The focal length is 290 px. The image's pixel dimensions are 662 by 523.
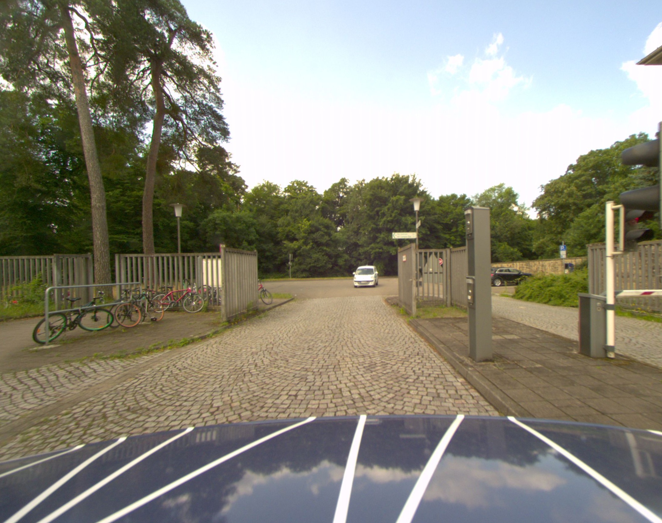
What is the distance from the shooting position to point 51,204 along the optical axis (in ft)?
125

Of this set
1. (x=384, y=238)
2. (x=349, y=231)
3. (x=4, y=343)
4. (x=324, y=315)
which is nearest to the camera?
(x=4, y=343)

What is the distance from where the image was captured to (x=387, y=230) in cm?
5802

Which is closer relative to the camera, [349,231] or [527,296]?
[527,296]

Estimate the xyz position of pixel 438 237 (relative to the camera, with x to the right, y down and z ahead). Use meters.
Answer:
(22.18, -4.88, 56.62)

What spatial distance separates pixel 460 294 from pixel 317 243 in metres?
44.5

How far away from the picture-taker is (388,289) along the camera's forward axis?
20.2 meters

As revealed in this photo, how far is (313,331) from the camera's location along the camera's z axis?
7905mm

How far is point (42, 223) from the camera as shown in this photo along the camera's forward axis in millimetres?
33115

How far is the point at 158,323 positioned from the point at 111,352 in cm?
308

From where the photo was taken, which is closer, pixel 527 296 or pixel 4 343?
pixel 4 343

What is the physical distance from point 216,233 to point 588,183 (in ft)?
190

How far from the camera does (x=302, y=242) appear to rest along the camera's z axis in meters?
49.5

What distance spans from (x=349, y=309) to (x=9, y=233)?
36.9 metres

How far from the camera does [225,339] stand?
7.51 metres

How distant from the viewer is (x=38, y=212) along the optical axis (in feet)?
110

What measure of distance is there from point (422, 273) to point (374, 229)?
134 ft

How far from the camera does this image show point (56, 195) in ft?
108

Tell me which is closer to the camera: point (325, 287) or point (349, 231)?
point (325, 287)

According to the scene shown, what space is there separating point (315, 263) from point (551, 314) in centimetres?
4215

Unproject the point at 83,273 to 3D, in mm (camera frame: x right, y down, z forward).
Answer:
(-8855, 471, 11563)

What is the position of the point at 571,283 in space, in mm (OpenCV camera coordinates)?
(10326, 927, 11222)

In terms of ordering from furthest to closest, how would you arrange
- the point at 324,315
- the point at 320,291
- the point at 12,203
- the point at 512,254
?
the point at 512,254
the point at 12,203
the point at 320,291
the point at 324,315
